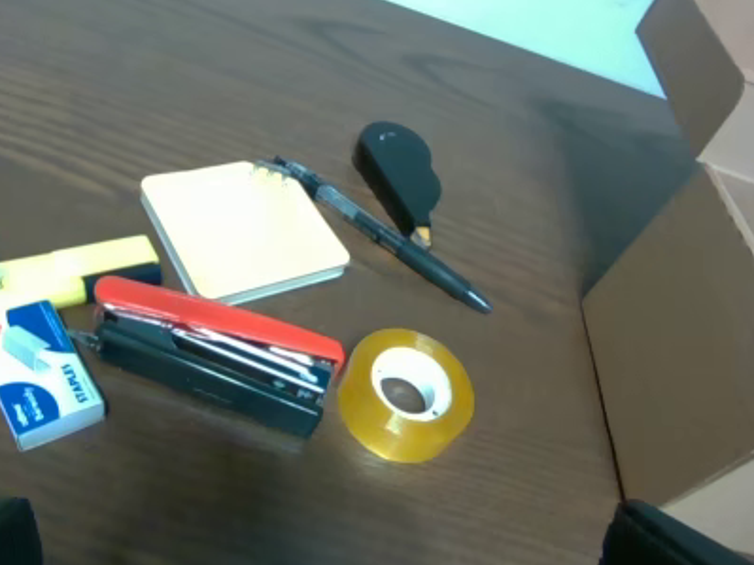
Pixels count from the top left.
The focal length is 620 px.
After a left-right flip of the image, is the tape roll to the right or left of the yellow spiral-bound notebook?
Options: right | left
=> left
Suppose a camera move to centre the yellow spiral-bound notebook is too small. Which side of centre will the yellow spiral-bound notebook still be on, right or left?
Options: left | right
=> left
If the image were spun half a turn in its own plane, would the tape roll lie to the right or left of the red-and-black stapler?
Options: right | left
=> left
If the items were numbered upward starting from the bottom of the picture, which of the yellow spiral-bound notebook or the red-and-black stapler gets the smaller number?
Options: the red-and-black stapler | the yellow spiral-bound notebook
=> the red-and-black stapler
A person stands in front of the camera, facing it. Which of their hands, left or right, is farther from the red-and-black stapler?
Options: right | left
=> left
